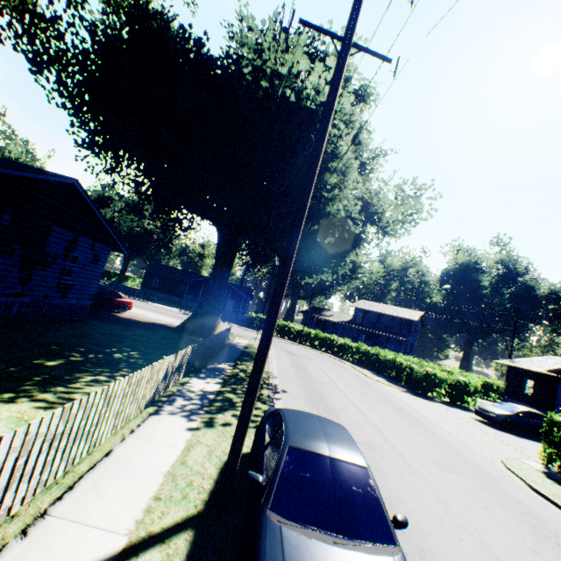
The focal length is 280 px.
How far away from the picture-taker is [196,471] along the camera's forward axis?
531 cm

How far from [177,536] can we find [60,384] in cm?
589

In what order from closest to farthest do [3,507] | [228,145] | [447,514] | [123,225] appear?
[3,507], [447,514], [228,145], [123,225]

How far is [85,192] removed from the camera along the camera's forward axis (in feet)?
43.4

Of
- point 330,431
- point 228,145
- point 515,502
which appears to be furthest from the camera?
point 228,145

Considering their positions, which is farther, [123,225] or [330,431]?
[123,225]

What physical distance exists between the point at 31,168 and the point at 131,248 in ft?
183

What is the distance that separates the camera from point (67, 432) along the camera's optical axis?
4242 mm

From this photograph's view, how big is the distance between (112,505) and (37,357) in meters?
7.29

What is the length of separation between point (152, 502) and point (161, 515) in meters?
0.30

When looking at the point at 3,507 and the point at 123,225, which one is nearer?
the point at 3,507

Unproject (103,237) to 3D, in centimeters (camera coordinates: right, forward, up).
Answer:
(-1033, 1641, 249)

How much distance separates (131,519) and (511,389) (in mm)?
38014

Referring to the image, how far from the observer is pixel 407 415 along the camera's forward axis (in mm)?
14523

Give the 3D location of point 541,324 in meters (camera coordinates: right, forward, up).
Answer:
(68.91, 74.12, -11.70)

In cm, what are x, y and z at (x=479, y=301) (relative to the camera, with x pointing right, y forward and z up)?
(5309, 7500, -574)

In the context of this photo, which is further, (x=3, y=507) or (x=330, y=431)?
(x=330, y=431)

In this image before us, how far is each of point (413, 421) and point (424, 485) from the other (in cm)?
688

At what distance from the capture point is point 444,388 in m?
22.9

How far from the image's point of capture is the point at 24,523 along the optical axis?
3.42 metres

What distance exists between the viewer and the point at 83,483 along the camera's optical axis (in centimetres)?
430

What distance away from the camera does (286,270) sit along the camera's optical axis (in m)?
4.91

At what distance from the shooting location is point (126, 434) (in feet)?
19.3
